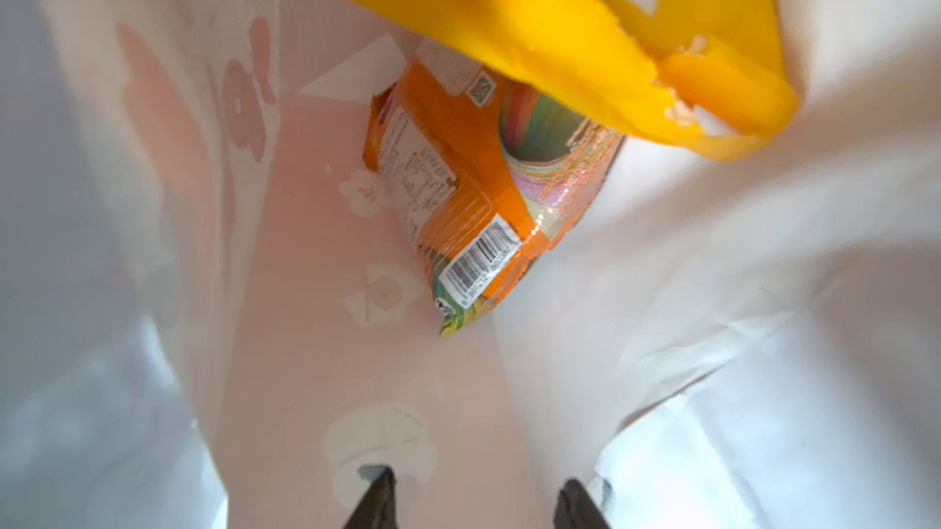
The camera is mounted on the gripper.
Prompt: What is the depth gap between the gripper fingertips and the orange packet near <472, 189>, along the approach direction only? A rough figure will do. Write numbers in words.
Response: twelve centimetres

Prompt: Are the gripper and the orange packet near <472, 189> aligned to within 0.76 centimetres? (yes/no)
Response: no

